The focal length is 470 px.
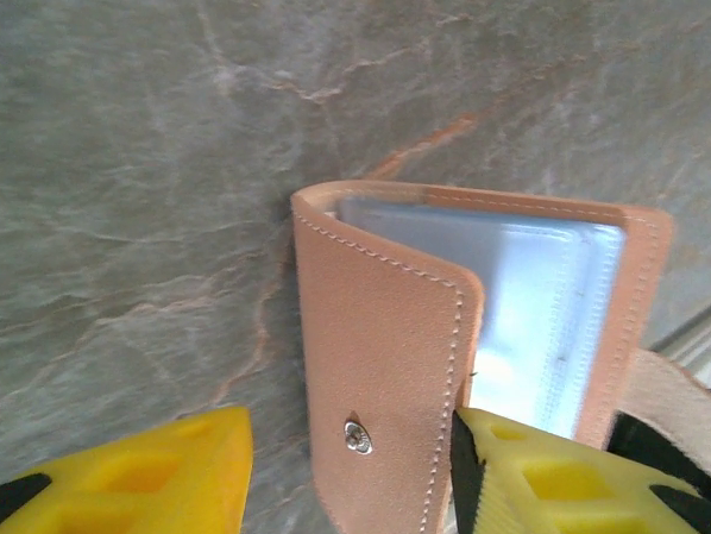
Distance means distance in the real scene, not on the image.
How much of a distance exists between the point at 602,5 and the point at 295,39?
0.139m

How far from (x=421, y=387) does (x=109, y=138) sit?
8.1 cm

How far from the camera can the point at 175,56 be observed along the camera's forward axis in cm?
9.4

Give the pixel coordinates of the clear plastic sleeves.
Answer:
[539, 309]

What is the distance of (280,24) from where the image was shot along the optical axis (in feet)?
0.346

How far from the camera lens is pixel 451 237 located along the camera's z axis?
120 mm

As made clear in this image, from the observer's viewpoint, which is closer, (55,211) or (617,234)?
(55,211)

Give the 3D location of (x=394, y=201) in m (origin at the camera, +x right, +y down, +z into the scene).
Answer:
(0.010, -0.017, 0.123)

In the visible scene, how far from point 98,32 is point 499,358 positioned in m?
0.123

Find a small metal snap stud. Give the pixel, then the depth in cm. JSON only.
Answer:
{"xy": [357, 435], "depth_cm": 11.8}

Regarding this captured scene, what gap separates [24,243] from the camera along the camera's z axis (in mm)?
90

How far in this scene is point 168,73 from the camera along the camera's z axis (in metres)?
0.095

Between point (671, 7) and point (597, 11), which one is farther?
point (671, 7)

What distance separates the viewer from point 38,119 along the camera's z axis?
0.276ft

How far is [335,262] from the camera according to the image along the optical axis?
0.104 meters

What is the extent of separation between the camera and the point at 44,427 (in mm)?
105

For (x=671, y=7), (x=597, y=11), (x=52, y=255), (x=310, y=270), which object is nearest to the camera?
(x=52, y=255)

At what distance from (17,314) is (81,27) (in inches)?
2.28

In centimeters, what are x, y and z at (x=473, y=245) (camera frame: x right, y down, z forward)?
(3.0, -0.5, 11.9)
